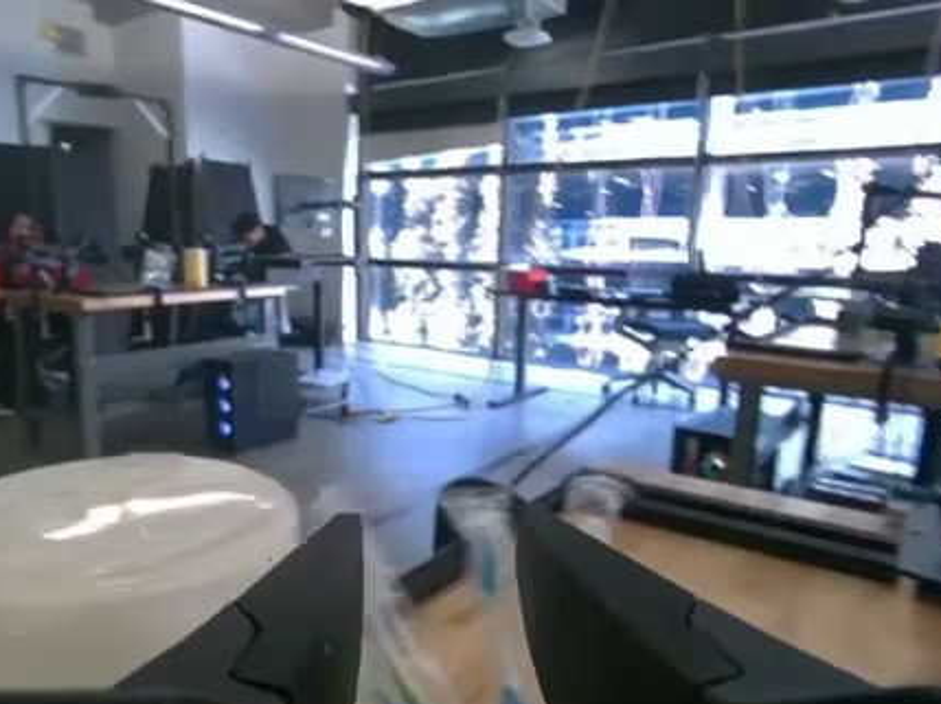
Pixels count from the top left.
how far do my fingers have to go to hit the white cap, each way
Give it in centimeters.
Left by 8.1 centimeters / down by 3.6 centimeters / forward by 4.6 centimeters.

